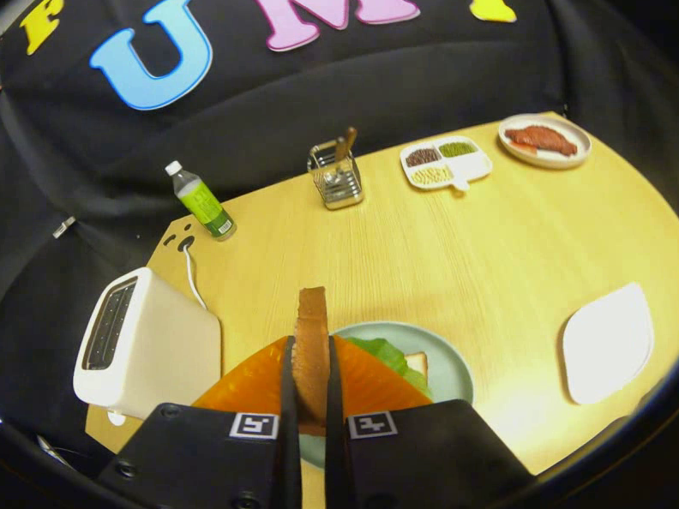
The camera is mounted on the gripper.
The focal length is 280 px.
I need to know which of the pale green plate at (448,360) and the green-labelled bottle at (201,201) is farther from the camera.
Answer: The green-labelled bottle lies farther out.
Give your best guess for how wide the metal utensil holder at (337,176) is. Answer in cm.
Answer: Best guess: 7.9 centimetres.
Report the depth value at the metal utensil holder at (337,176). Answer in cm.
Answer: Close to 46.4 centimetres.
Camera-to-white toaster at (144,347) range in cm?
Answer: It's roughly 21.2 centimetres from the lens.
